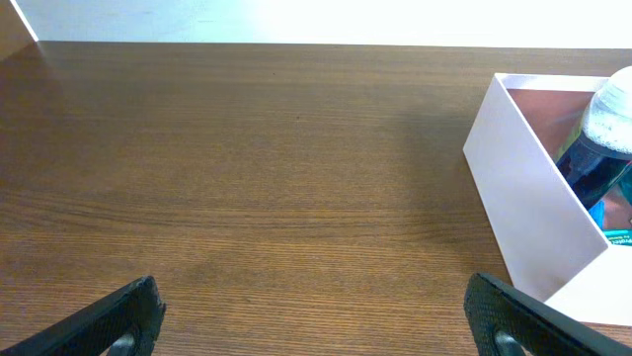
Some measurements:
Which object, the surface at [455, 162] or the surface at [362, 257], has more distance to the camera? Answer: The surface at [455, 162]
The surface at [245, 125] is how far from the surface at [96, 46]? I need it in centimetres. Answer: About 39.5 centimetres
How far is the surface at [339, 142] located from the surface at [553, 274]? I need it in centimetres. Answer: About 23.7 centimetres
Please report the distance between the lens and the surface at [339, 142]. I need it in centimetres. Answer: About 37.4 centimetres
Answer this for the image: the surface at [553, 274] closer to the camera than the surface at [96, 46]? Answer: Yep
